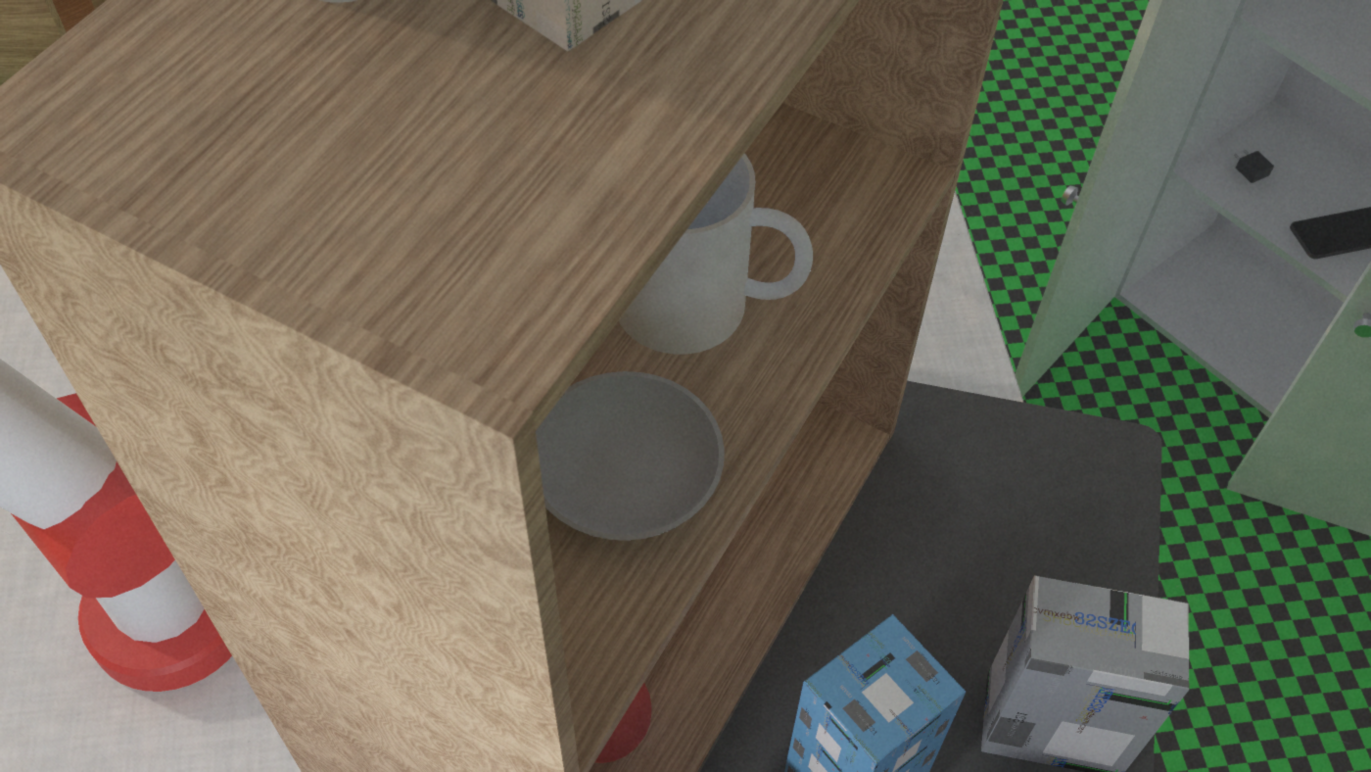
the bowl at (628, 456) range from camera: 77.7 cm.
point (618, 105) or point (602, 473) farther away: Point (602, 473).
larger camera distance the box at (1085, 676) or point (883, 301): Point (883, 301).
